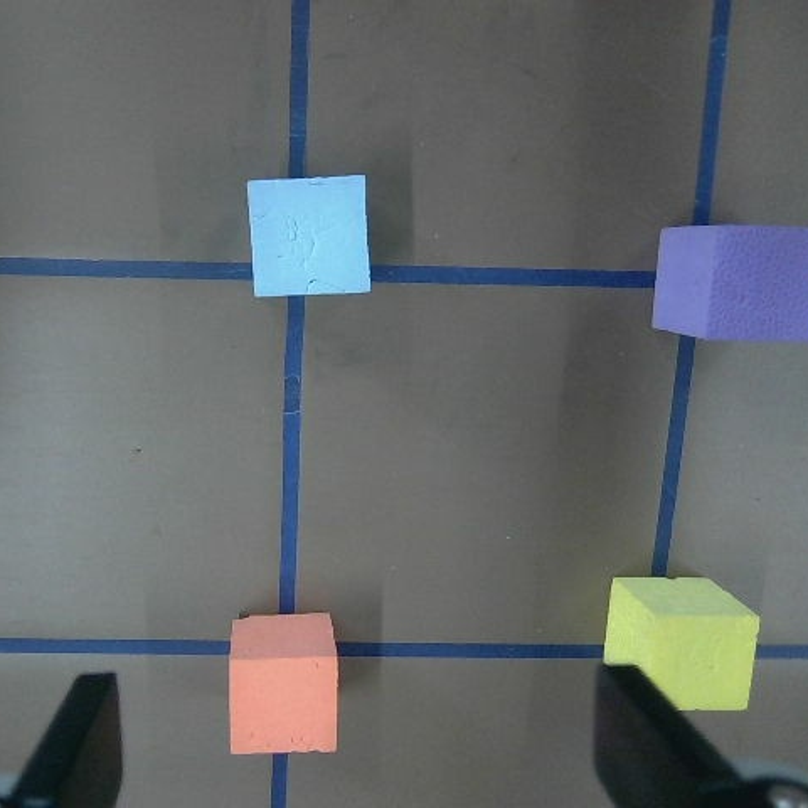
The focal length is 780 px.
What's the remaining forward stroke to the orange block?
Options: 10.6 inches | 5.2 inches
10.6 inches

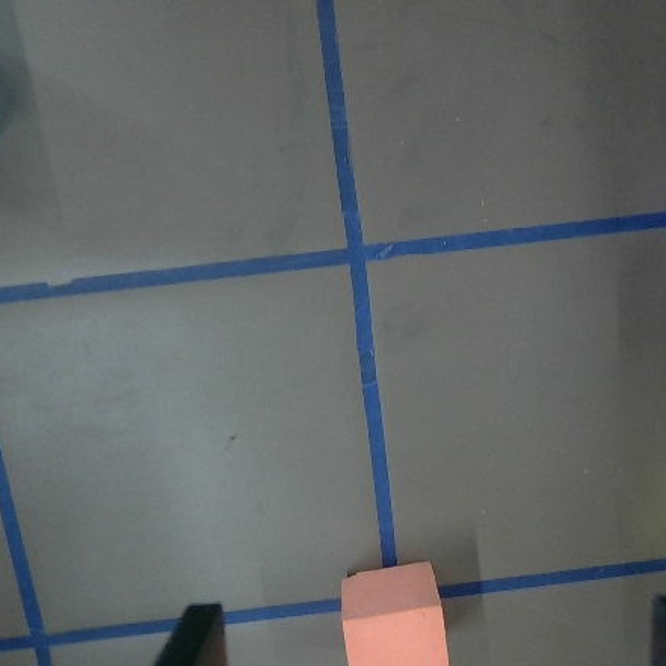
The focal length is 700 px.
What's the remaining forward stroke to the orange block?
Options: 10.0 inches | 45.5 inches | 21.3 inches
10.0 inches

